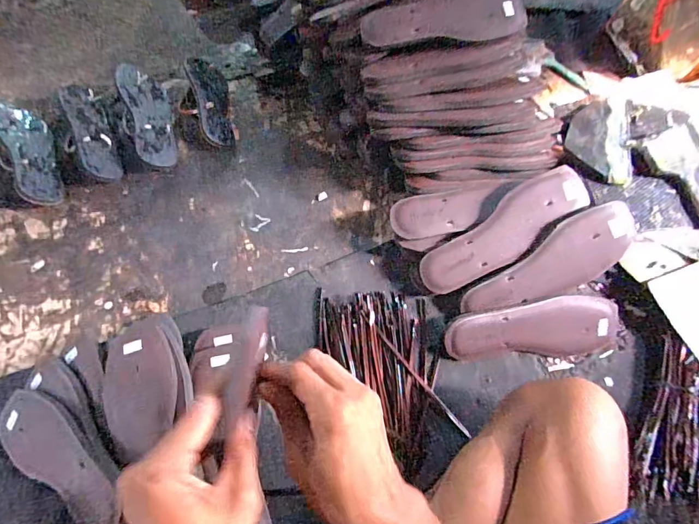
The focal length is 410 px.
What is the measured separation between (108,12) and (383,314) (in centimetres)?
100.0

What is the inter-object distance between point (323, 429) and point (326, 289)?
14.38 inches

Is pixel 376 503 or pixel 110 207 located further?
pixel 110 207

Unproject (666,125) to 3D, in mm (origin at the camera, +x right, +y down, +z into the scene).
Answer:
(473, -205, 633)

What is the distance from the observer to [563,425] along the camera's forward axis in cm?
42.5

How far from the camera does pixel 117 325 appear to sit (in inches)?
23.90

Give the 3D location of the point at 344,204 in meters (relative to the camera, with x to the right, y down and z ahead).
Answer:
(-0.011, -0.102, 0.724)

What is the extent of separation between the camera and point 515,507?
1.351 ft

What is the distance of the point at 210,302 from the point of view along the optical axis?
0.64 metres

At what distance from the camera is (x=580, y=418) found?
433mm

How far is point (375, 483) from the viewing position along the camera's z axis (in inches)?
10.98

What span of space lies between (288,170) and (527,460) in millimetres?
568

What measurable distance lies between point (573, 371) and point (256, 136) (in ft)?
2.19

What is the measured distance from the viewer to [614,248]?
0.58m

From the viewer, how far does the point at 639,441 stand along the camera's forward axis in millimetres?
554

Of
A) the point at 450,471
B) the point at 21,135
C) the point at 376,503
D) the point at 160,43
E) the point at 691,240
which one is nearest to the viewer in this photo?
the point at 376,503

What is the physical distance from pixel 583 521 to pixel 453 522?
0.12m

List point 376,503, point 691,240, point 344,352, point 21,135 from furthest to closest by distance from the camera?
point 21,135 → point 691,240 → point 344,352 → point 376,503

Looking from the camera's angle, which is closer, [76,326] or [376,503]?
[376,503]

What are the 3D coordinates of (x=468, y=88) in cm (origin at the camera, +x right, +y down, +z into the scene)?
(17.9, -26.3, 62.6)

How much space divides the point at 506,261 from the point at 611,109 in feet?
1.03

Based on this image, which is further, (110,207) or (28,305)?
(110,207)

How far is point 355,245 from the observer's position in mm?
683
